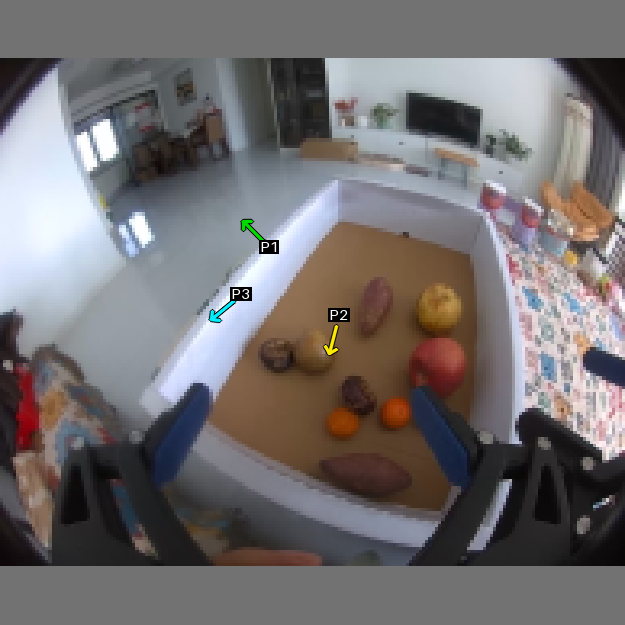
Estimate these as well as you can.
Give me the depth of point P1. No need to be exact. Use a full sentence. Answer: Seen from the camera, point P1 lies at a depth of 1.7 m.
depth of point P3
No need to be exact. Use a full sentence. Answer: In this image, the depth of point P3 is roughly 0.2 m.
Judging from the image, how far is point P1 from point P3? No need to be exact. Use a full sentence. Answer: Between point P1 and point P3, the distance is 1.7 m.
